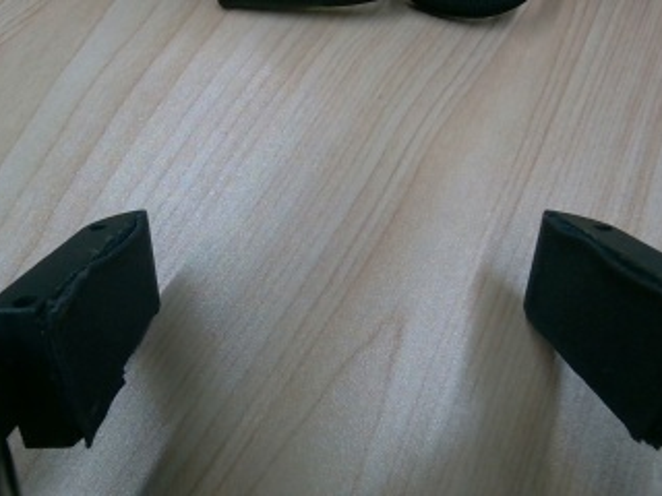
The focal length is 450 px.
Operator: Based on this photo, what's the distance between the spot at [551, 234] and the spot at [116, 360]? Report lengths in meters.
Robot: 0.080 metres.
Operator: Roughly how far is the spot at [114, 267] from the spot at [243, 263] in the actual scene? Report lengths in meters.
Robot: 0.034 metres.
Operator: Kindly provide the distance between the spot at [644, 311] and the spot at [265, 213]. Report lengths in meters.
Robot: 0.077 metres.
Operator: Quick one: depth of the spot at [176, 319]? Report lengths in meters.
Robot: 0.098 metres.
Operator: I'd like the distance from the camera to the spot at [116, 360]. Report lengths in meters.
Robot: 0.074 metres.
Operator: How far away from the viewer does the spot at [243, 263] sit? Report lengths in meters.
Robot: 0.105 metres.
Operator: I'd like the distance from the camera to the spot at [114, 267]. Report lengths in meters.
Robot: 0.074 metres.
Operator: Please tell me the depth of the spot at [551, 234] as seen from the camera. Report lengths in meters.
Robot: 0.083 metres.
